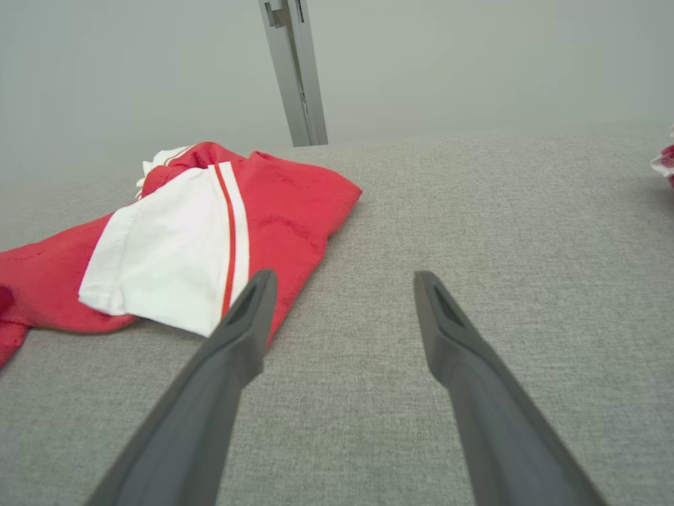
* **the garment at [179, 254] observed depth:** 22.0 centimeters.
* **range to pixel [119, 53]:** 64.1 centimeters.
* **camera-to-pixel [173, 398] distance:** 6.6 centimeters.
* **distance pixel [82, 360] to the garment at [179, 254]:** 8.4 centimeters.
